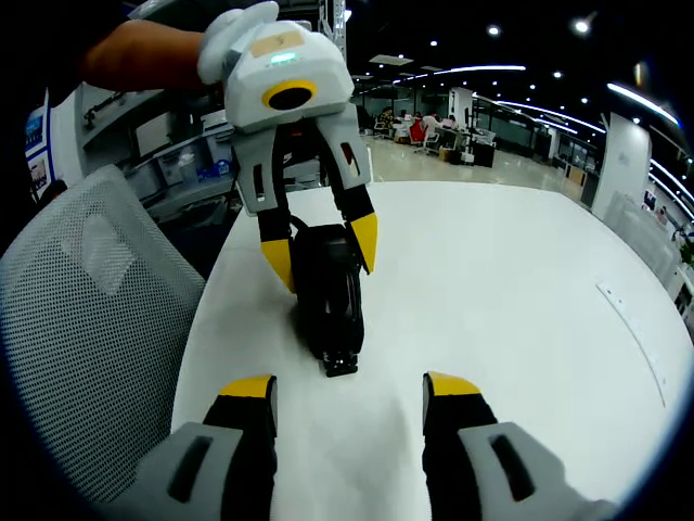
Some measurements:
Find the difference in distance from the camera, the spot at [232, 353] versus the tape measure at [328, 294].
Roughly 1.2 inches farther from the camera.
depth check: the spot at [390, 84] beyond the spot at [214, 350]?
yep
what depth is the spot at [473, 200] at
17.5 inches, roughly.
Guess how far the spot at [295, 410] is from the lens.
Roughly 5.4 inches from the viewpoint.
